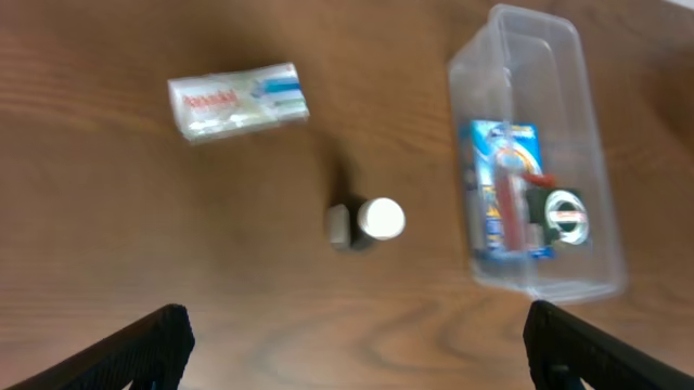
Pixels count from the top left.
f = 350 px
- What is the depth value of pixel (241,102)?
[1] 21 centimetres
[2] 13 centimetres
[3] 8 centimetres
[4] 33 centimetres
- [4] 33 centimetres
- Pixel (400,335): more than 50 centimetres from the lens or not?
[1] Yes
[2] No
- [2] No
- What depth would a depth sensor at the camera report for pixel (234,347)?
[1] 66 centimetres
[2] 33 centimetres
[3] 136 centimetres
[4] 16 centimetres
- [2] 33 centimetres
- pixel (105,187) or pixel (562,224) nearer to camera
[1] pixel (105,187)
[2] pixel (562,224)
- [1] pixel (105,187)
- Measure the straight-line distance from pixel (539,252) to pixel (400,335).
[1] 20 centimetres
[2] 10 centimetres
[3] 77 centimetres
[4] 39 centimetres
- [1] 20 centimetres
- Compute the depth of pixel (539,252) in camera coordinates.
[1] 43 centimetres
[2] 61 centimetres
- [1] 43 centimetres
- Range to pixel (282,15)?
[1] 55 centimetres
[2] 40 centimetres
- [2] 40 centimetres
